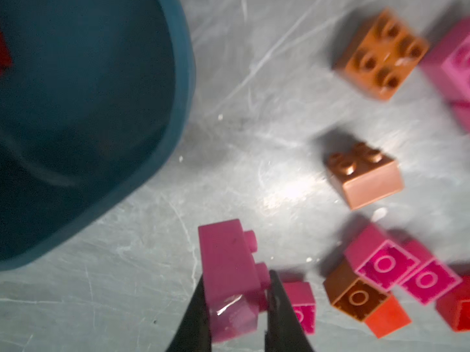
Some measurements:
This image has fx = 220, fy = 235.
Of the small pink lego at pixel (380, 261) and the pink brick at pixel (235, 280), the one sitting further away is the small pink lego.
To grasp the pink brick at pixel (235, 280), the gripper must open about 0.9 inches.
